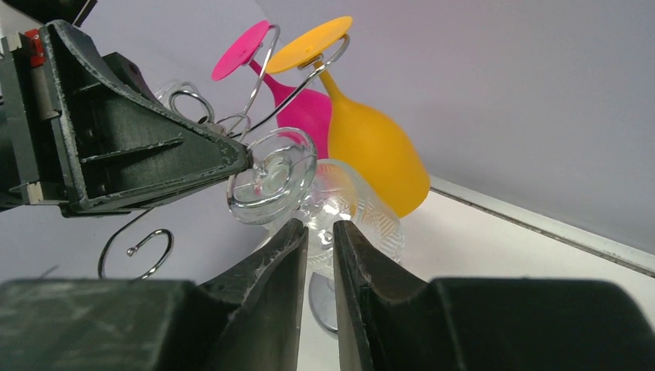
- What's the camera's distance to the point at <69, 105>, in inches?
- 6.2 inches.
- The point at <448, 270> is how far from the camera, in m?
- 0.442 metres.
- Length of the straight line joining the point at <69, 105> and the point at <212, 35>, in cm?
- 39.2 centimetres.
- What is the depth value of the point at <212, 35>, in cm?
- 50.0 centimetres.
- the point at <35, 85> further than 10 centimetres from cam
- Yep.
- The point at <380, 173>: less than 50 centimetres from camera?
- Yep.
